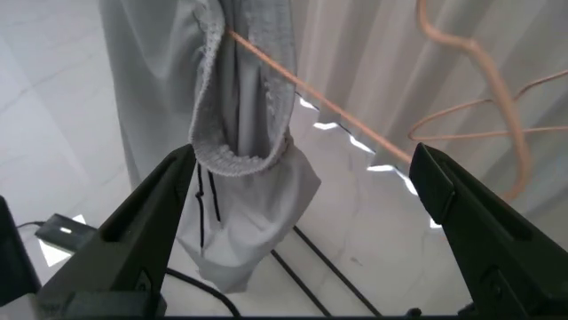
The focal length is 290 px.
Seen from the camera, the point at (331,82) lies at a depth of 1.52m.
As far as I can tell, the point at (66,107) is 1.57m from the camera.
For the point at (387,244) versus the point at (338,156), the deeper object is the point at (338,156).
From the viewpoint of this photo, the point at (393,92) is 1.31m away.
